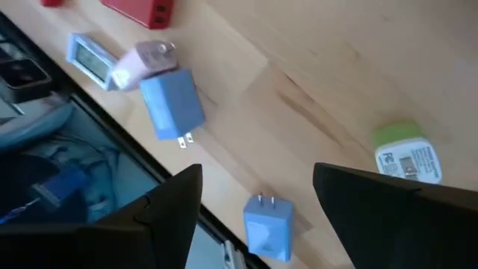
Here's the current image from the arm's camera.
Question: I need to center on the blue block near (168, 90). Shift left or right?
Answer: Left.

Question: Report the depth value at the blue block near (168, 90).
Answer: 8.0 in.

Question: In the gripper frame, what's the up/down move from the current aim to the blue block near (168, 90)?
Answer: 0.7 in up.

